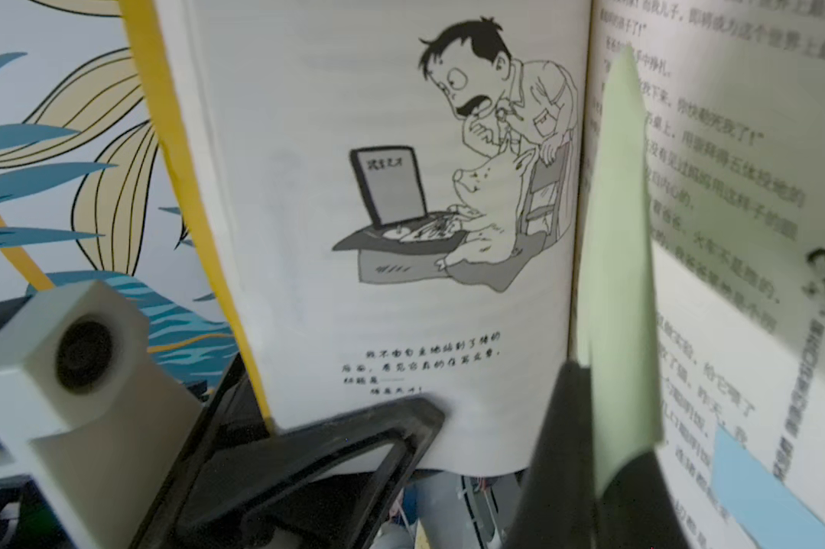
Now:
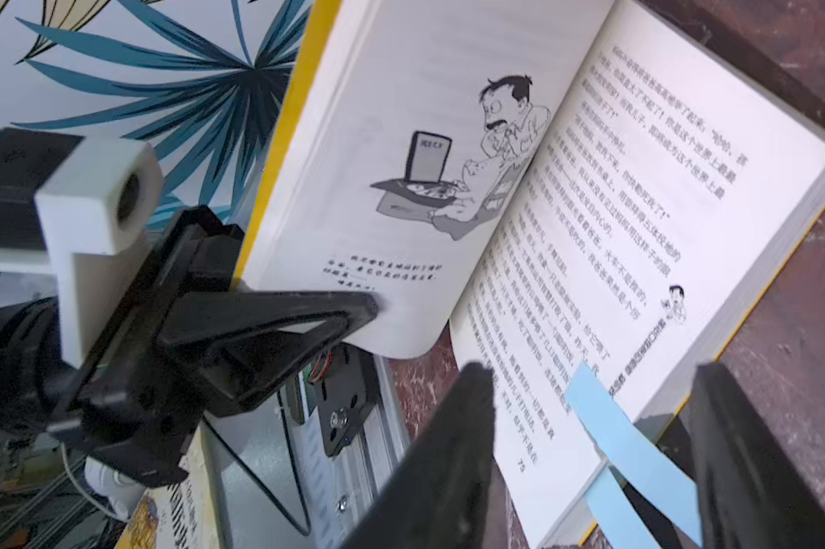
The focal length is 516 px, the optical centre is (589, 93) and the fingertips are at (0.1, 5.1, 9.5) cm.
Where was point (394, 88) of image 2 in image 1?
[285, 99]
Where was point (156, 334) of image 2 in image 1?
[176, 519]
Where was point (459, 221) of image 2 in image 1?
[493, 263]
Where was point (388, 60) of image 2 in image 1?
[250, 58]
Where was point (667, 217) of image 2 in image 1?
[761, 138]
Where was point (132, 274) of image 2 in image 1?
[177, 443]
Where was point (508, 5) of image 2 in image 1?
out of view
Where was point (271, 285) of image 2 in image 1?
[301, 418]
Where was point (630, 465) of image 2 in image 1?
out of view
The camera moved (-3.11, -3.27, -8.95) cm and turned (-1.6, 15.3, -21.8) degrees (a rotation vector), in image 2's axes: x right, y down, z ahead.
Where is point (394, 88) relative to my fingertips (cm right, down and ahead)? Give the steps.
Same point in image 1: (285, 99)
Lens distortion: small
Without the rotation = (285, 99) rotated by (1.6, -15.3, 21.8) degrees = (90, -85)
Parallax in x = 90 - 394 = -304 px
Pixels from centre = 90 - 589 = -499 px
Depth = (focal length × move right - pixels from centre × move ahead) / parallax = (516 × (-3.11) - (-499) × (-8.95)) / (-304) = (-1604.76 - 4466.05) / (-304) = -6070.81 / (-304) = 20.0 cm
Right of the camera = (x - centre x) × depth / focal length = (394 - 589) × 20.0 / 516 = -7.6 cm
Down from the camera = (y - centre y) × depth / focal length = (88 - 93) × 20.0 / 516 = -0.2 cm
Offset = (right, down, depth) - fingertips = (-7.6, -0.2, 20.0) - (0.1, 5.1, 9.5) = (-7.7, -5.3, 10.5) cm
Between the fingers? no
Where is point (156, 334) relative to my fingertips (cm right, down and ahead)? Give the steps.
Same point in image 1: (176, 519)
Lens distortion: small
Without the rotation = (176, 519) rotated by (1.6, -15.3, 21.8) degrees = (-305, 373)
Parallax in x = -305 - 156 = -461 px
Pixels from centre = -305 - 589 = -894 px
Depth = (focal length × move right - pixels from centre × move ahead) / parallax = (516 × (-3.11) - (-894) × (-8.95)) / (-461) = (-1604.76 - 8001.3) / (-461) = -9606.06 / (-461) = 20.8 cm
Right of the camera ≈ -17.5 cm
Down from the camera ≈ 9.1 cm
Offset = (right, down, depth) - fingertips = (-17.5, 9.1, 20.8) - (0.1, 5.1, 9.5) = (-17.6, 4.0, 11.3) cm
Between the fingers? no
